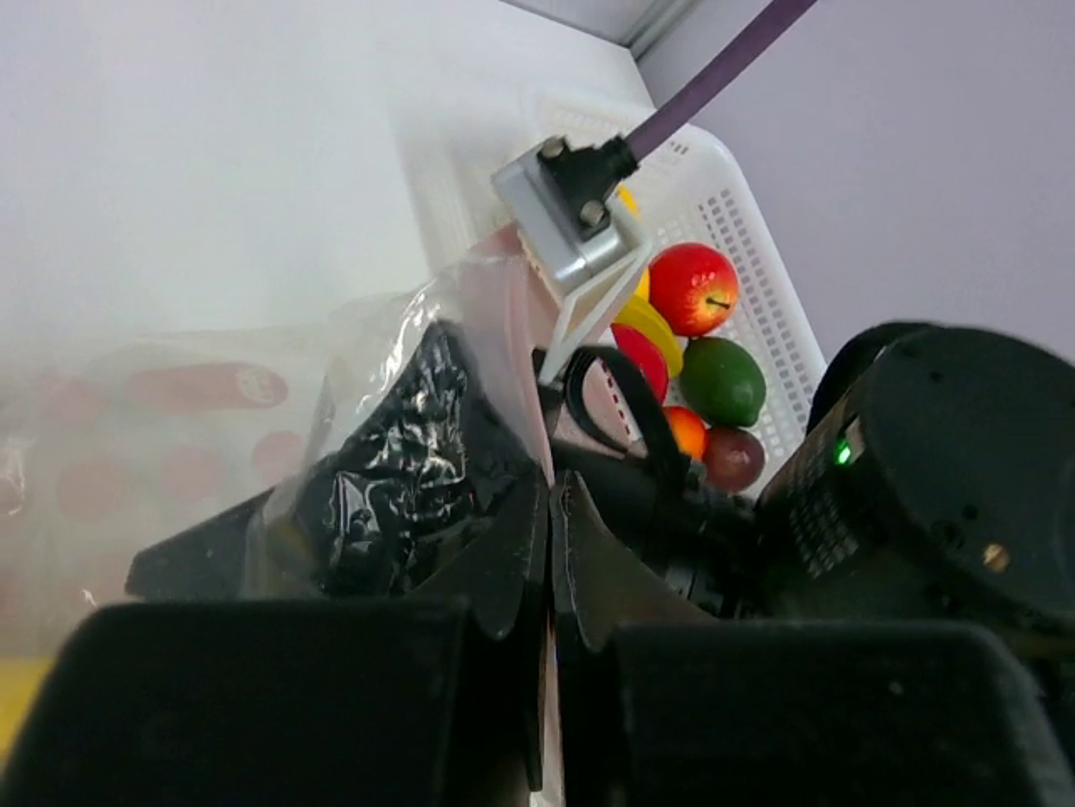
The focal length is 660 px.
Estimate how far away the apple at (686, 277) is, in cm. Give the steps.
True size ~ 7.8 cm
Opposite edges: (665, 251), (722, 321)
Size in the image = sqrt((722 - 665)**2 + (321 - 251)**2) = 90 px
Depth = focal length * true size / size in the image = 660 * 7.8 / 90 = 57.2 cm
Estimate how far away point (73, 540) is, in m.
0.29
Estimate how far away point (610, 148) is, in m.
0.16
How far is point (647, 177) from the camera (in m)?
0.60
